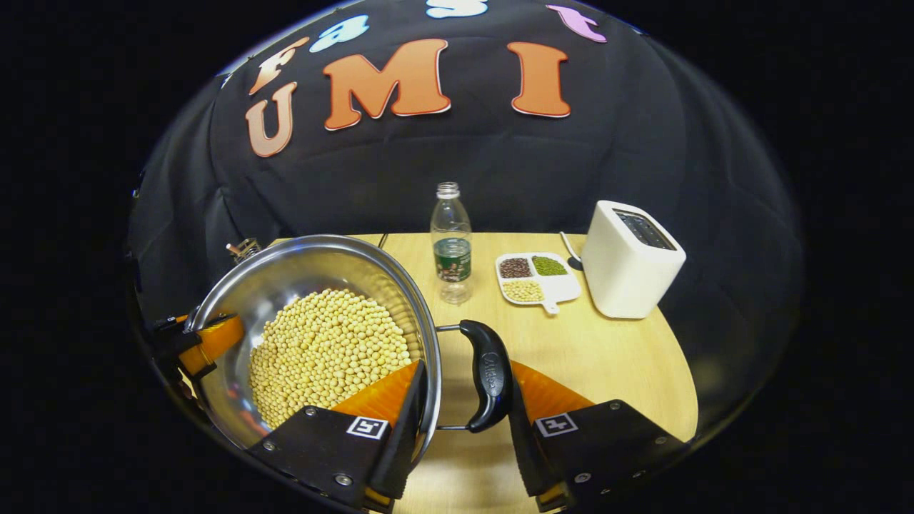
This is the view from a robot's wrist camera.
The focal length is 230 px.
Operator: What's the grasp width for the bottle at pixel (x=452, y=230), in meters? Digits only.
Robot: 0.054
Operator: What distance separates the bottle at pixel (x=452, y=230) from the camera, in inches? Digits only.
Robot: 12.4
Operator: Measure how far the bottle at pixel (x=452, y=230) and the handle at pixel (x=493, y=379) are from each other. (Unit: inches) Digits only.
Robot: 9.6
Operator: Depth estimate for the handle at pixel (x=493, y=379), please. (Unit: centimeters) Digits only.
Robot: 10.6
